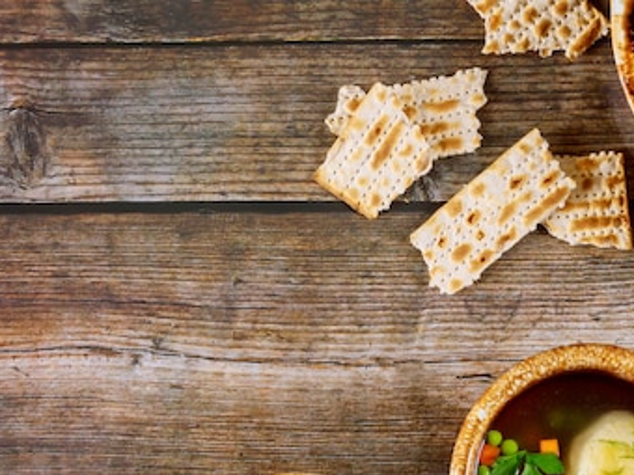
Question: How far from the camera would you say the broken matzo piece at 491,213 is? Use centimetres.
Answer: 88.5

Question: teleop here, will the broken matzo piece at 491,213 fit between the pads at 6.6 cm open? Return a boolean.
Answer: true

